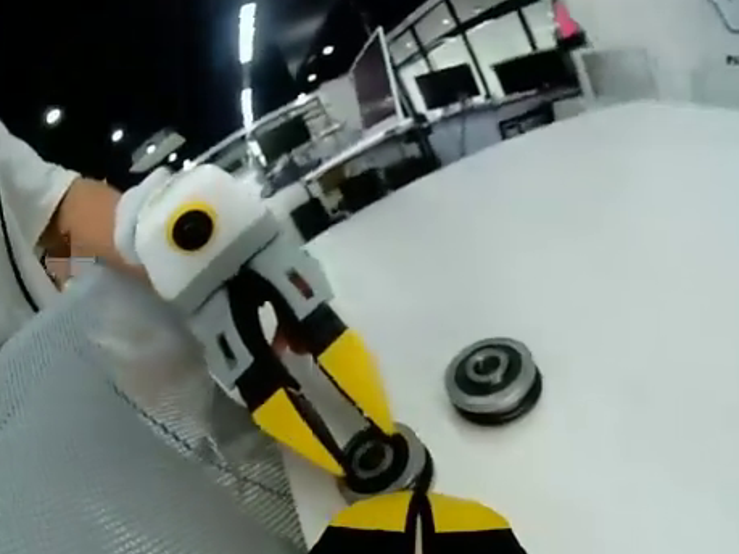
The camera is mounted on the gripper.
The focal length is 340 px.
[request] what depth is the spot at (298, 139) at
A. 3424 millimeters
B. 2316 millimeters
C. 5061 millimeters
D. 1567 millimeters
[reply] A. 3424 millimeters
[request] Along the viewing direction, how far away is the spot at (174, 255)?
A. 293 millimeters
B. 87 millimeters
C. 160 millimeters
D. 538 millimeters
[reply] C. 160 millimeters
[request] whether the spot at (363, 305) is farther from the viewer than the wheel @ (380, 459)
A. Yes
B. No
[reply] A. Yes
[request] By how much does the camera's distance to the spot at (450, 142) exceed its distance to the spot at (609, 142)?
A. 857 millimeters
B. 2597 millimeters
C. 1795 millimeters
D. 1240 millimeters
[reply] C. 1795 millimeters
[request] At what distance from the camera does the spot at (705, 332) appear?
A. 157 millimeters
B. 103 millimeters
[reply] B. 103 millimeters
